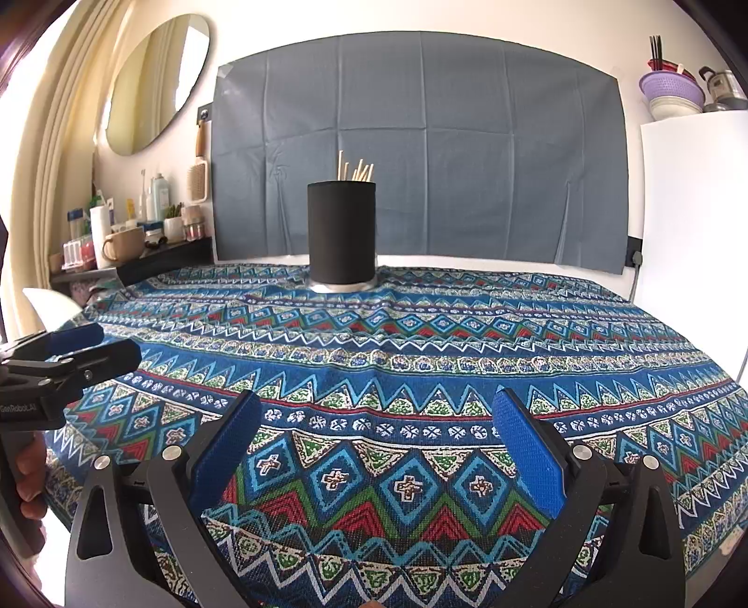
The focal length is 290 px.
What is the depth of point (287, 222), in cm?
68.4
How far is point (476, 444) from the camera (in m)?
0.15
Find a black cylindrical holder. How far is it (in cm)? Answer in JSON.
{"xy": [341, 210], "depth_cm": 39.2}
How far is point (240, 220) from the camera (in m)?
0.70
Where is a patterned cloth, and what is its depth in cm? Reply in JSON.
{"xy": [375, 482], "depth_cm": 12.7}
